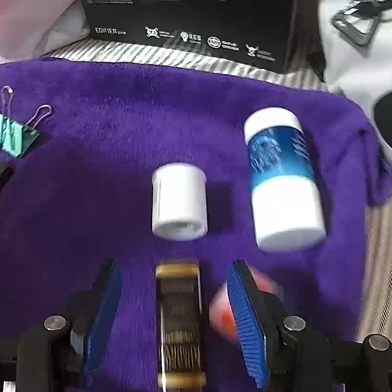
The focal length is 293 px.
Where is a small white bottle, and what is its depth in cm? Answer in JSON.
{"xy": [178, 202], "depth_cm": 14.4}
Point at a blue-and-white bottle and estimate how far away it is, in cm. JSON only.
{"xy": [282, 179], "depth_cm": 13.6}
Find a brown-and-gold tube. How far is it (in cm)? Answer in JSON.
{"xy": [180, 326], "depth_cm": 13.0}
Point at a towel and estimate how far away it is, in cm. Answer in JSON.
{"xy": [97, 116], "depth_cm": 21.7}
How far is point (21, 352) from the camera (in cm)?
6.0
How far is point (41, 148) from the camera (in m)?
0.210
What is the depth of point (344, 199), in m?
0.137
